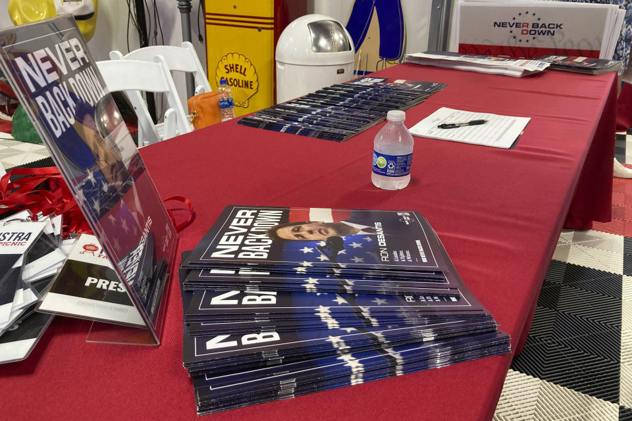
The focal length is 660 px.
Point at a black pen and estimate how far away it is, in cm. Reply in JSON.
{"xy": [461, 124], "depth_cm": 177.5}
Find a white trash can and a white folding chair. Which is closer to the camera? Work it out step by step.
White trash can: pixel (313, 56), depth ≈ 317.0 cm
White folding chair: pixel (172, 60), depth ≈ 244.5 cm
Compare the depths: 244.5 < 317.0
Closer: white folding chair
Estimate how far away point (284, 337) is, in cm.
102.6
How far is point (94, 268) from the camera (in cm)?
114.6
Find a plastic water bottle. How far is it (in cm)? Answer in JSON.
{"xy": [392, 153], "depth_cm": 140.8}
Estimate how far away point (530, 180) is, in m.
1.482
